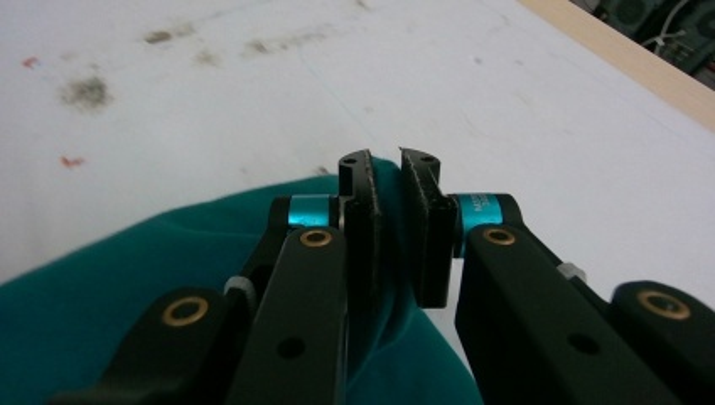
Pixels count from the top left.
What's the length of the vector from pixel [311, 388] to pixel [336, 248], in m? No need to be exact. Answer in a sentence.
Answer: A straight line from pixel [311, 388] to pixel [336, 248] would be 0.03 m long.
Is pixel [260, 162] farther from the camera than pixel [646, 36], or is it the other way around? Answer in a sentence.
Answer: Of pixel [260, 162] and pixel [646, 36], the camera is farther from pixel [646, 36].
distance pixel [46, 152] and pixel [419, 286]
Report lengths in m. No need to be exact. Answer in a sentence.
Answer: In the real scene, pixel [46, 152] and pixel [419, 286] are separated by 0.22 m, point to point.
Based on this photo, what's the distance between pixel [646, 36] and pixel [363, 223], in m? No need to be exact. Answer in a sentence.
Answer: Taking depth into account, pixel [646, 36] and pixel [363, 223] are 1.52 m apart.
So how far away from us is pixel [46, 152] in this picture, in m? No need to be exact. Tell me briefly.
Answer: Along the camera's viewing axis, pixel [46, 152] is 0.20 m out.
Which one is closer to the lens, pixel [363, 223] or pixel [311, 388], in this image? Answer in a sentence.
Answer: Looking at pixel [363, 223] and pixel [311, 388], what sits nearer the lens is pixel [311, 388].
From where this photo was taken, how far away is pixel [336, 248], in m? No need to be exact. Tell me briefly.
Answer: The image puts pixel [336, 248] at a depth of 0.07 m.
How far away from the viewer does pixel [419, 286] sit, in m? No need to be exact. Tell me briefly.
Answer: The depth at pixel [419, 286] is 0.10 m.
